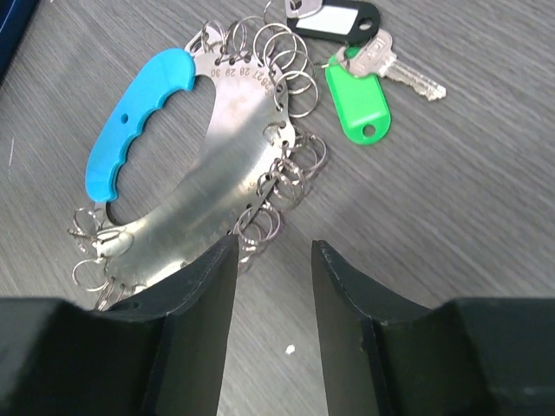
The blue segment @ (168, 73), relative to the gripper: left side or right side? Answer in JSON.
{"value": "left"}
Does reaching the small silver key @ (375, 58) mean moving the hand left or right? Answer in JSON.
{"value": "right"}
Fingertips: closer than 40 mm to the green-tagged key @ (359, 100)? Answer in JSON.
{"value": false}
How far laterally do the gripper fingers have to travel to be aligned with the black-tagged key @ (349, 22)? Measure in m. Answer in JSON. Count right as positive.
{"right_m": 0.04}
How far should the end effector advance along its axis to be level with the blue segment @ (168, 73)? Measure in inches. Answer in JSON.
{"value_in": 4}
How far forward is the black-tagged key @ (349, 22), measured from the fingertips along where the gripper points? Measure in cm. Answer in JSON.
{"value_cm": 9}
